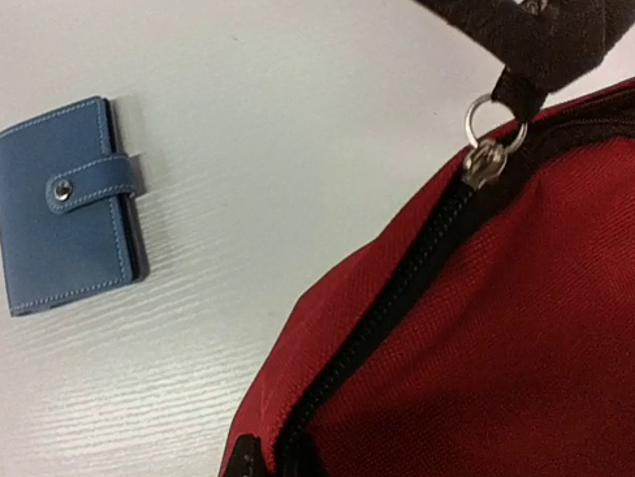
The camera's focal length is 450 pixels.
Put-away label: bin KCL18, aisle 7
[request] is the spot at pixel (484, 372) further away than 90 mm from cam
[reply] Yep.
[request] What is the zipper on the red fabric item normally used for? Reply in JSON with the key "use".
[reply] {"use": "opening and closing the item"}
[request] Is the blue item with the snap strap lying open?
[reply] No, it's closed.
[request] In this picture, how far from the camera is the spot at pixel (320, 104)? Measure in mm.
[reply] 223 mm.
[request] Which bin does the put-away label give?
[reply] KCL18
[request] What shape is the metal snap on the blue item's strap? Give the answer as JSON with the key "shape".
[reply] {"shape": "round"}
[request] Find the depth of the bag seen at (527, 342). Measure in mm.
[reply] 148 mm.
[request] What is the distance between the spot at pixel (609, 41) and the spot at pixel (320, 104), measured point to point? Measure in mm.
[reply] 168 mm.
